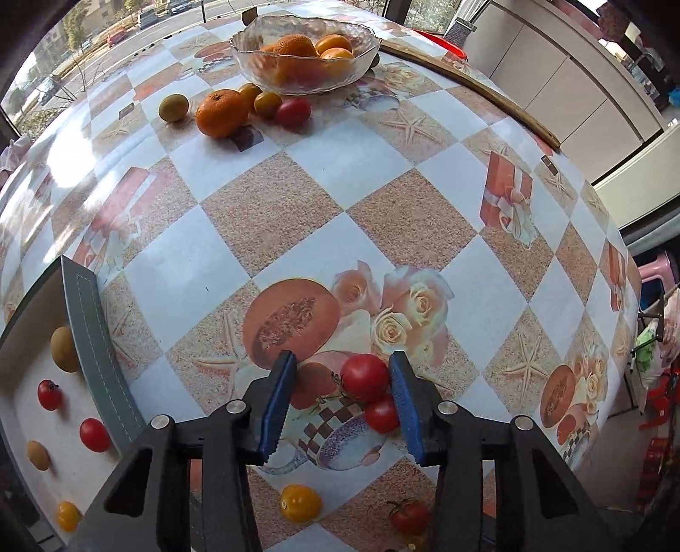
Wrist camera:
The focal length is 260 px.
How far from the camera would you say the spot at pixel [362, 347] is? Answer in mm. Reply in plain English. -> From the viewpoint of this photo, the spot at pixel [362, 347] is 132 mm away.
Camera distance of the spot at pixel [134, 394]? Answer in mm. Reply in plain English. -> The spot at pixel [134, 394] has a depth from the camera of 107 mm.
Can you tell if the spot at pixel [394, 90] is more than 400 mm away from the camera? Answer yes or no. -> No.
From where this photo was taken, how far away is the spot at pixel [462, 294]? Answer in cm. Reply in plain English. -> The spot at pixel [462, 294] has a depth from the camera of 14.7 cm.
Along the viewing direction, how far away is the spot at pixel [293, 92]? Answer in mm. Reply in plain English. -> The estimated depth of the spot at pixel [293, 92] from the camera is 160 mm.
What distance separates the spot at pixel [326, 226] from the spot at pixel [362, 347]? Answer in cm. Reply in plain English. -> distance from the spot at pixel [326, 226] to the spot at pixel [362, 347] is roughly 7.0 cm
